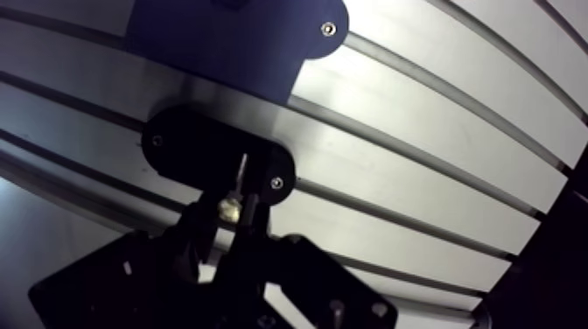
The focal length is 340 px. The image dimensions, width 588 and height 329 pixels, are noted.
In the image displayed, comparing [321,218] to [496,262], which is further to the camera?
[496,262]

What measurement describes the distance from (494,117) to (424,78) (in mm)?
68

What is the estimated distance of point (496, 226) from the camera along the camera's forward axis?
0.249 meters

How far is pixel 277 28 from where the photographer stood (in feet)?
0.392

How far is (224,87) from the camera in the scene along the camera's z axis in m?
0.197

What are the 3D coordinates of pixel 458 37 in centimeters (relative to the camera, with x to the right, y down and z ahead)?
(10.8, -8.8, 18.4)

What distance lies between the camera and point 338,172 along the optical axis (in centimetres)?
22.4

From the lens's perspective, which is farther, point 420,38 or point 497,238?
point 497,238

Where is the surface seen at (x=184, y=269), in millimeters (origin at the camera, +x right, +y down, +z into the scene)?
(-40, 36, 118)

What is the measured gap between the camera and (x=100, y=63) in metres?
0.186

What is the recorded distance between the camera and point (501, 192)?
0.241 m

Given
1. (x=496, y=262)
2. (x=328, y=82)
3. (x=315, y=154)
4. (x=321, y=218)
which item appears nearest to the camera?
(x=328, y=82)

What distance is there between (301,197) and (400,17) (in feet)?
0.444

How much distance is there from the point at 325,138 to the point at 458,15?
0.124m

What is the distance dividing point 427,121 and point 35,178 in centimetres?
30.4

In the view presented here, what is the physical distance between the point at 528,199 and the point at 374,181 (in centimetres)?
15.1

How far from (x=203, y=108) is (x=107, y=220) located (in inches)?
4.60

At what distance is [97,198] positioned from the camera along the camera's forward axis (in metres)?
0.230

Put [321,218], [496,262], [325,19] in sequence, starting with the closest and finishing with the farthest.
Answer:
[325,19] < [321,218] < [496,262]

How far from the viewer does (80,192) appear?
22.7 cm

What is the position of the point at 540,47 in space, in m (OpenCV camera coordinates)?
(0.184, -0.093, 0.183)

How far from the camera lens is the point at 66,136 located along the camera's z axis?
20.6cm

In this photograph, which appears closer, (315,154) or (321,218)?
(315,154)
